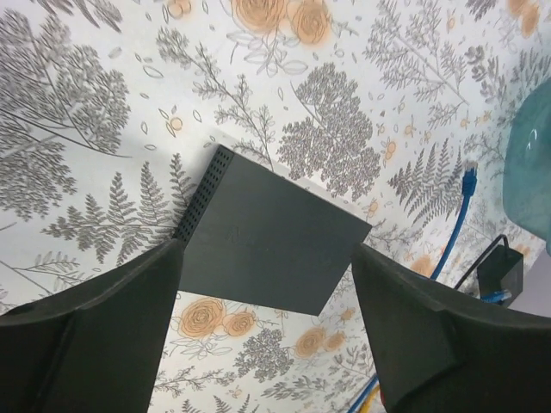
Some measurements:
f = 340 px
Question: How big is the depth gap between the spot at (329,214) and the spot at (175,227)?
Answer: 36 millimeters

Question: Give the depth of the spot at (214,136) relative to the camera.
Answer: 224 millimeters

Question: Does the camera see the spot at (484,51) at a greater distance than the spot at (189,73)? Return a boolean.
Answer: True

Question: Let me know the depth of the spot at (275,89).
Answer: 233 millimeters

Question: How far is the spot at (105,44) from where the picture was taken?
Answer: 174 millimeters

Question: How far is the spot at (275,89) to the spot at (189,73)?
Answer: 61 millimeters

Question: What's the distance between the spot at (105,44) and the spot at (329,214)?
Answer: 188 millimeters

